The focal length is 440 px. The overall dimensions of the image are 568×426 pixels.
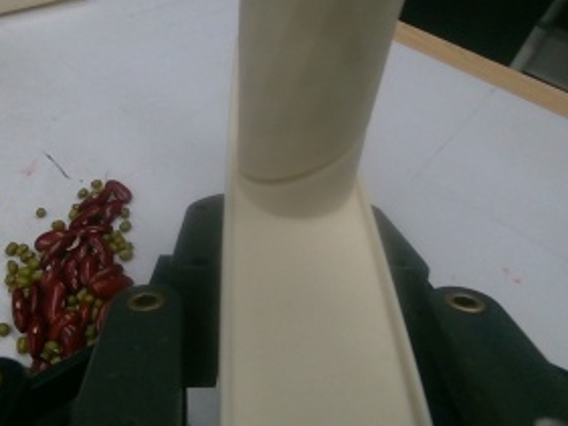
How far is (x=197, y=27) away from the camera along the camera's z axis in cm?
33.1

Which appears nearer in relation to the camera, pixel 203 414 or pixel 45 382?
pixel 45 382

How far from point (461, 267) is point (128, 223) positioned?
6.05 inches

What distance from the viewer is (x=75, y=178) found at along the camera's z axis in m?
0.200

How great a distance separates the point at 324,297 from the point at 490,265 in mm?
166

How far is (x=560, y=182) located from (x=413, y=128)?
91mm

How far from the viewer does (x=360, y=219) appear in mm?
91

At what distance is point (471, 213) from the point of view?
0.241m

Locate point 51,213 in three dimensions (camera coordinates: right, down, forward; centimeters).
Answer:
(-10.2, 0.0, 18.3)

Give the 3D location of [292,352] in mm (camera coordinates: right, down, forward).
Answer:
(1, 22, 70)

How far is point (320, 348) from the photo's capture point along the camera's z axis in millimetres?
71

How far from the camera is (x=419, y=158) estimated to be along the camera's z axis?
0.266m

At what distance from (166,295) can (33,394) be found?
0.024m

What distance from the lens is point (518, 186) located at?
0.873 ft

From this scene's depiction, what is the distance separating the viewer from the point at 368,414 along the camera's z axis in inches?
2.50

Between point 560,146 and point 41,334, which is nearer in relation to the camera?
point 41,334

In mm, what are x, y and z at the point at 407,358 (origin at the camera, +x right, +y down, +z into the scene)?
(19, 22, 69)

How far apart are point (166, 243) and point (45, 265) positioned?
0.049 m

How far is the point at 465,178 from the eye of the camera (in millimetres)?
261

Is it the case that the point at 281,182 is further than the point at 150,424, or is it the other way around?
the point at 281,182

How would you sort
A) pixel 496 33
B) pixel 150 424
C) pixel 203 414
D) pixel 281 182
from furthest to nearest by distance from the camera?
1. pixel 496 33
2. pixel 203 414
3. pixel 281 182
4. pixel 150 424

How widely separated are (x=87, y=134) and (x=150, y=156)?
0.037 metres

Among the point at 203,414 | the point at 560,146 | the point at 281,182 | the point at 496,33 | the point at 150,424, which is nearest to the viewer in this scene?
the point at 150,424
